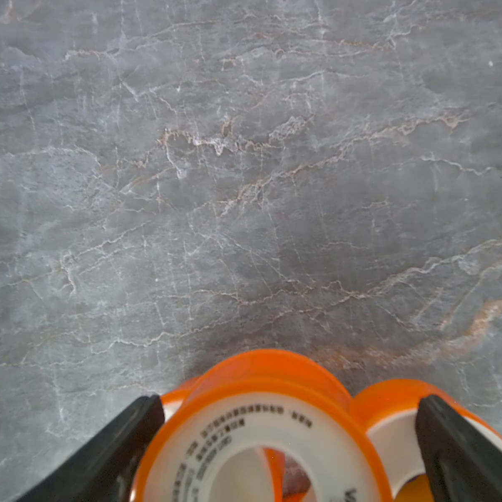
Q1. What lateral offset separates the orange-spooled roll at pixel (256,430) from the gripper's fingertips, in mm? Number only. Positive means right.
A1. -9

